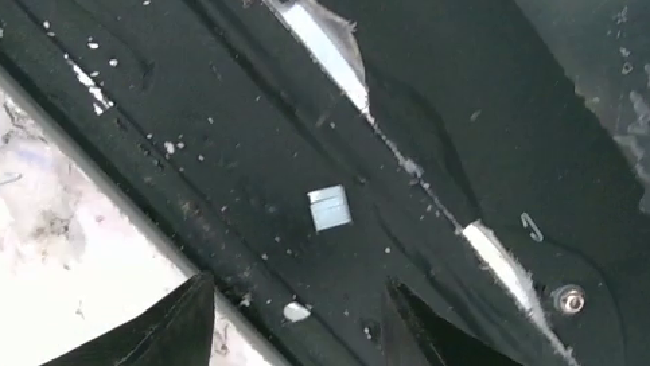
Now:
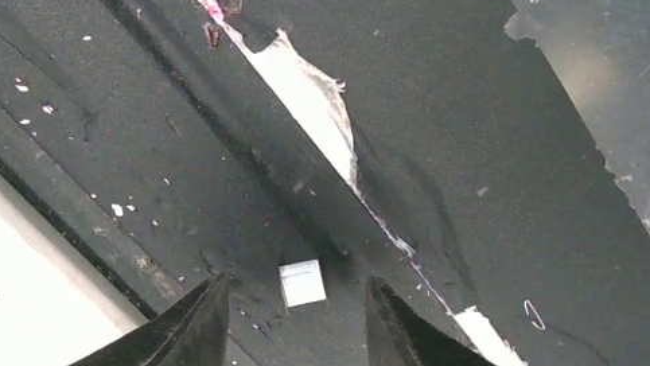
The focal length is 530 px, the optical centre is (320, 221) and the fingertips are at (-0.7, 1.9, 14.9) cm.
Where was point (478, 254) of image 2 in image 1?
[477, 172]
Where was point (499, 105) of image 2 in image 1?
[481, 42]
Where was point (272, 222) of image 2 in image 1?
[300, 153]
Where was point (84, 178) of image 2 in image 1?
[141, 120]
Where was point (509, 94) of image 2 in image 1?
[488, 32]
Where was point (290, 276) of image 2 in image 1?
[318, 202]
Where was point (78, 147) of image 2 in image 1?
[137, 94]
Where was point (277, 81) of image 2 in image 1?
[300, 29]
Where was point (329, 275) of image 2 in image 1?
[352, 198]
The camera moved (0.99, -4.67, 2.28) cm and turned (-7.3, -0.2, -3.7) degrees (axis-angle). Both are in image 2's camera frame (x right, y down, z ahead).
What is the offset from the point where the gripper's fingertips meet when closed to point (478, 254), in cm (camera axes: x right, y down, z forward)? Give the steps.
In image 1: (477, 172)
Lens distortion: small
With the camera's turn undone = (477, 172) rotated by (7.3, 0.2, 3.7) degrees = (487, 113)
Disparity in y = 113 - 254 = -141 px
Pixels from centre = 113 - 221 = -108 px
Depth = (focal length * move down - pixels from centre * move ahead) / disparity = (530 * (-4.67) - (-108) * 2.28) / (-141) = (-2475.1 - (-246.24)) / (-141) = -2228.86 / (-141) = 15.8 cm
Right of the camera = (x - centre x) * depth / focal length = (478 - 320) * 15.8 / 530 = 4.7 cm
Down from the camera = (y - centre y) * depth / focal length = (254 - 221) * 15.8 / 530 = 1.0 cm
From the fingertips = (right, down, depth) - fingertips = (4.7, 1.0, 15.8) - (-0.7, 1.9, 14.9) = (5.4, -0.9, 0.9) cm
Between the fingers? no
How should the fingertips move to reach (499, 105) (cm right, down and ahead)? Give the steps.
In image 1: (481, 42)
Lens distortion: small
With the camera's turn undone = (481, 42) rotated by (7.3, 0.2, 3.7) degrees = (506, -26)
Disparity in y = -26 - 105 = -131 px
Pixels from centre = -26 - 221 = -247 px
Depth = (focal length * move down - pixels from centre * move ahead) / disparity = (530 * (-4.67) - (-247) * 2.28) / (-131) = (-2475.1 - (-563.16)) / (-131) = -1911.94 / (-131) = 14.6 cm
Right of the camera = (x - centre x) * depth / focal length = (499 - 320) * 14.6 / 530 = 4.9 cm
Down from the camera = (y - centre y) * depth / focal length = (105 - 221) * 14.6 / 530 = -3.2 cm
From the fingertips = (right, down, depth) - fingertips = (4.9, -3.2, 14.6) - (-0.7, 1.9, 14.9) = (5.6, -5.1, -0.3) cm
Between the fingers? no
